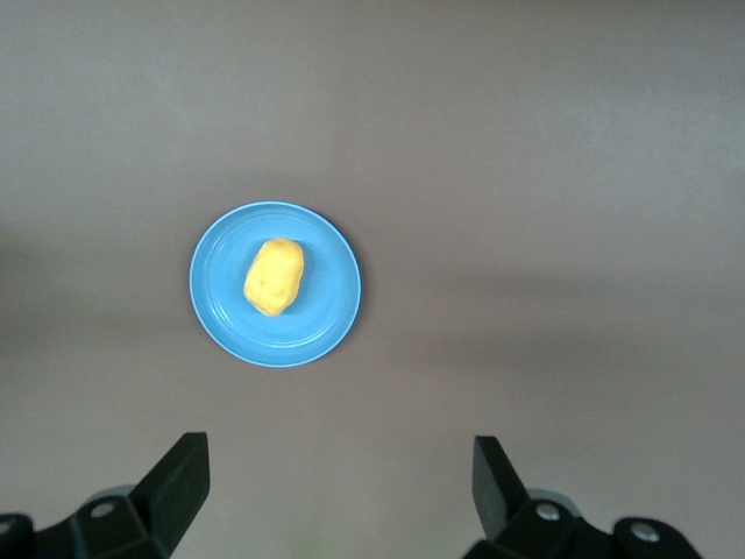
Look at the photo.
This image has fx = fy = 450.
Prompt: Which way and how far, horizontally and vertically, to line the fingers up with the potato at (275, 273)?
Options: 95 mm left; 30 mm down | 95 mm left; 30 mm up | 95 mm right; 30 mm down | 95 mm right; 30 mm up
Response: 95 mm left; 30 mm up

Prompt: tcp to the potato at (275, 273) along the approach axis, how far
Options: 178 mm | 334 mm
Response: 334 mm

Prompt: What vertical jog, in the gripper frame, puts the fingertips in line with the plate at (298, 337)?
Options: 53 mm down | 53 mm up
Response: 53 mm down

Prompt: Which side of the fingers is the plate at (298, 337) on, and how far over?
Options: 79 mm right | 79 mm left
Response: 79 mm left

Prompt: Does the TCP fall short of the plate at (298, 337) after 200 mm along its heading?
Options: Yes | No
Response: Yes

